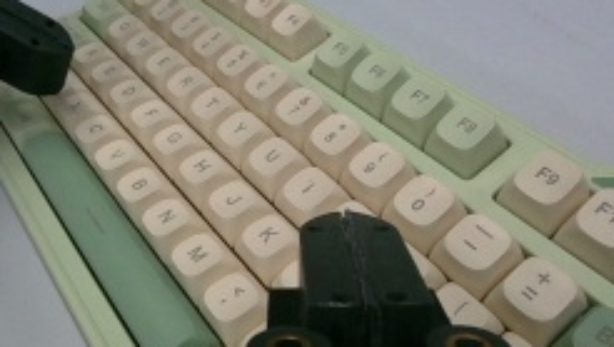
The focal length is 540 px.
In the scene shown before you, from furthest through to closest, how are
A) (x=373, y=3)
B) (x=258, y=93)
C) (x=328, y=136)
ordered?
1. (x=373, y=3)
2. (x=258, y=93)
3. (x=328, y=136)

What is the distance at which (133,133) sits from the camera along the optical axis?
20.2 cm

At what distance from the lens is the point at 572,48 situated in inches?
9.36

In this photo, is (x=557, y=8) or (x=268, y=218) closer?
(x=268, y=218)

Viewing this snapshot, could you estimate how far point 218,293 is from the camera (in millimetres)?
145

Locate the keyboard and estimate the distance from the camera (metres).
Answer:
(146, 161), 0.187 metres

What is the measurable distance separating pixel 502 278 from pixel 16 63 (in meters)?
0.168

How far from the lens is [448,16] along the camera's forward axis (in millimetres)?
267

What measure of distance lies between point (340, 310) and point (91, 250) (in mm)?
117

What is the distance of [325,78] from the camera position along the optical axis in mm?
198

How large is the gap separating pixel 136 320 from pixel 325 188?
0.215 feet

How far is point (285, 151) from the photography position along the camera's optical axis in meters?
0.175

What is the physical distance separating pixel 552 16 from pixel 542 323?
178mm

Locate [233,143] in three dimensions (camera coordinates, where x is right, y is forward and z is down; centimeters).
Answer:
(-2.5, 18.2, -1.0)

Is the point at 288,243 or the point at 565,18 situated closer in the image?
the point at 288,243

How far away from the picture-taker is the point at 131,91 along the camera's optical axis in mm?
214

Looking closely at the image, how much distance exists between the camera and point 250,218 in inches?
6.37

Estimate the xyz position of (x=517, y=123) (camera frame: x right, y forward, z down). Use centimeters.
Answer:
(6.5, 17.1, -1.5)
